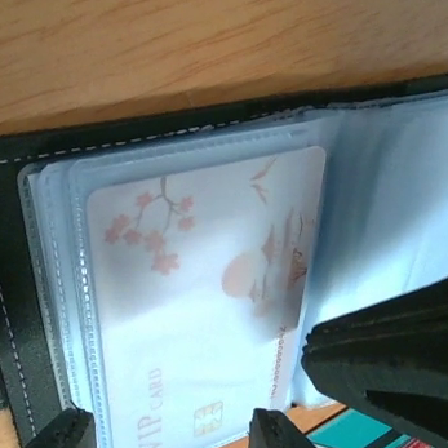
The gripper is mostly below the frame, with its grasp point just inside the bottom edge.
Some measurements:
Along the approach vector, what's the offset from the TCP to the white blossom card @ [205, 274]? Answer in inches.
1.1
how to center the jaws on the white blossom card @ [205, 274]? left or right, up or down, how much
Answer in inches.
right: 0.3, up: 0.8
